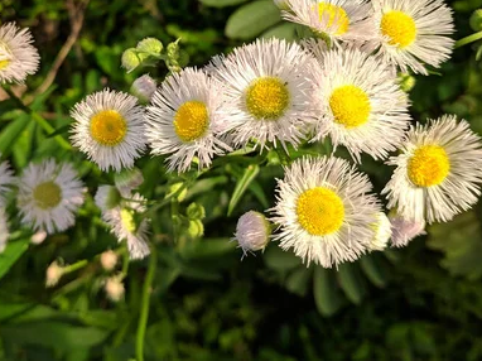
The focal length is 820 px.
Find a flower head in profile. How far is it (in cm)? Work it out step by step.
Pixel: (438, 171)
Endpoints: (401, 216), (471, 130)
Apparent size = √((471 − 401)² + (216 − 130)²) = 111 px
True size ≈ 2.2 cm
Distance from the camera = focal length × true size ÷ apparent size = 820 × 2.2 ÷ 111 = 16.3 cm
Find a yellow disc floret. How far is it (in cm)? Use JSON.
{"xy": [319, 211], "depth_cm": 15.2}
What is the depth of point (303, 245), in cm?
15.5
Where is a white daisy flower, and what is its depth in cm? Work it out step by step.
Pixel: (358, 102)
Endpoints: (327, 52), (387, 153)
Apparent size = √((387 − 327)² + (153 − 52)²) = 117 px
True size ≈ 2.2 cm
Distance from the camera = focal length × true size ÷ apparent size = 820 × 2.2 ÷ 117 = 15.4 cm
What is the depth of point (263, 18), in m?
0.214
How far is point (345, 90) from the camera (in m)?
0.150
